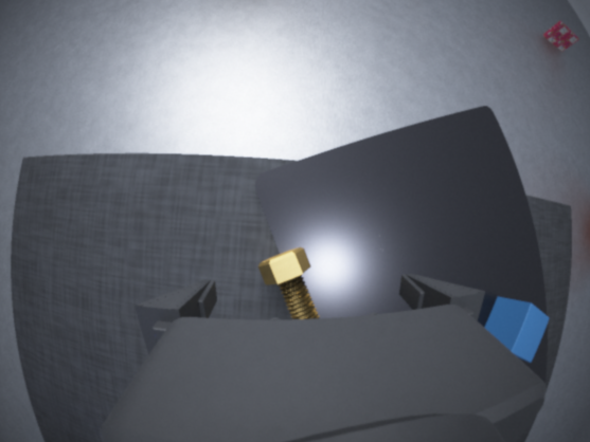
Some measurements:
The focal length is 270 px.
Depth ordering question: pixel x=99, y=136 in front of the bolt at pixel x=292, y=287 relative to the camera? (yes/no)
no
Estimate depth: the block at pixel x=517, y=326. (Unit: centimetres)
Close to 17.9 cm.
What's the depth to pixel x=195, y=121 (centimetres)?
Pixel x=195, y=121 sits about 87.7 cm away.
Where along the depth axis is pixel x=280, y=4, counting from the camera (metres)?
0.958 m or so.
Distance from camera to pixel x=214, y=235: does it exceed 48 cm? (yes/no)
no
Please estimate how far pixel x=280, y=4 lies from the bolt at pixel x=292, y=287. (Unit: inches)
About 51.4 in apart.
